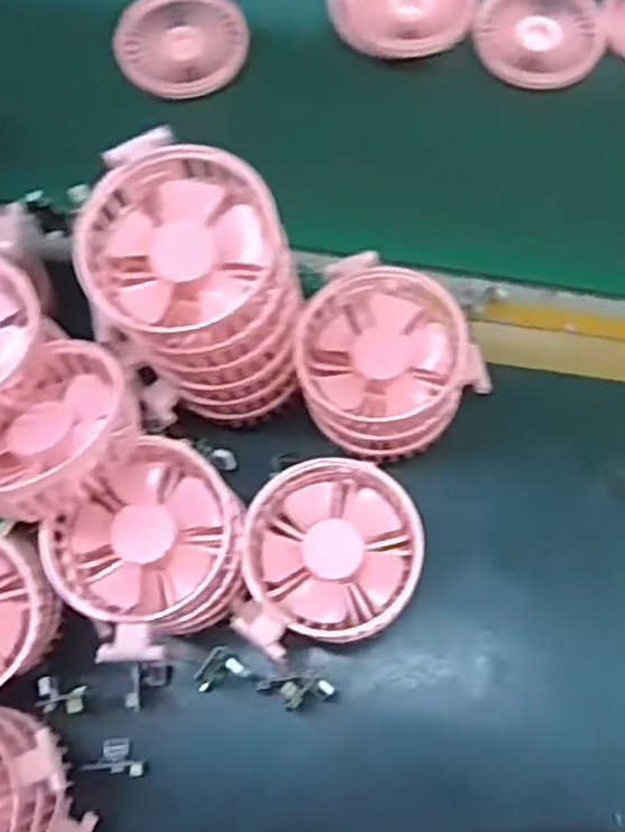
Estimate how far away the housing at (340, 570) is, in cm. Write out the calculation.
Edge pixels: (334, 457), (334, 645)
Physical size: about 10.1 cm
Apparent size = 645 - 457 = 188 px
Focal length: about 780 px
Distance = focal length * physical size / apparent size = 780 * 10.1 / 188 = 41.9 cm
